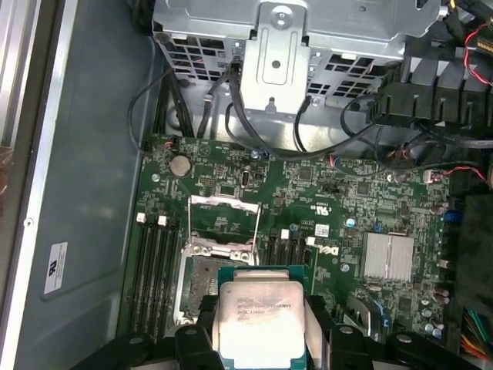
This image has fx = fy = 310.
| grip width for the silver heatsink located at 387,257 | 4.8 centimetres |
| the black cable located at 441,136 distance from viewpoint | 22.6 centimetres |
